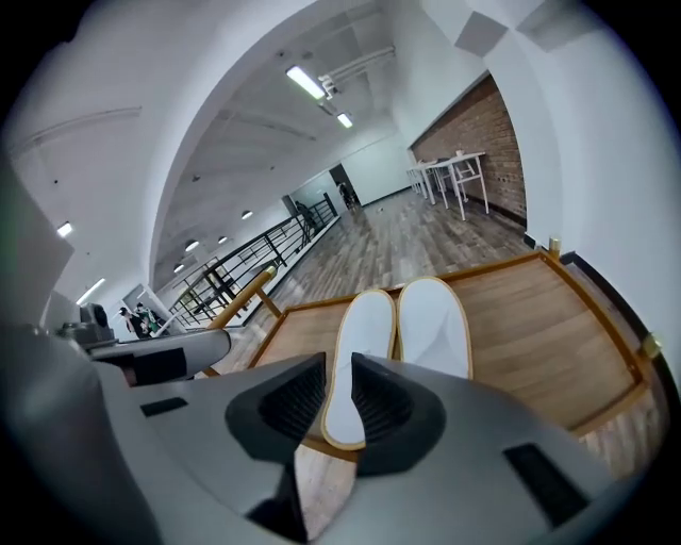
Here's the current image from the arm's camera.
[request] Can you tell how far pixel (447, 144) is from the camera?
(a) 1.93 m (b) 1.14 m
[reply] (a)
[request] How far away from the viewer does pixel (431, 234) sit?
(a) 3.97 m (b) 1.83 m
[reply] (b)
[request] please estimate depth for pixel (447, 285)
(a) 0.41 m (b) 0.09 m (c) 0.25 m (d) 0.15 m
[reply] (c)
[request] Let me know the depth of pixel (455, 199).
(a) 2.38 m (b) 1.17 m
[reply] (a)
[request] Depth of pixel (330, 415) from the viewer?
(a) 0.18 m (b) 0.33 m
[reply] (a)
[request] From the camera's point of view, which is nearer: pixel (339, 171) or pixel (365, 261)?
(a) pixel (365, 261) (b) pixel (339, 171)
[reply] (a)
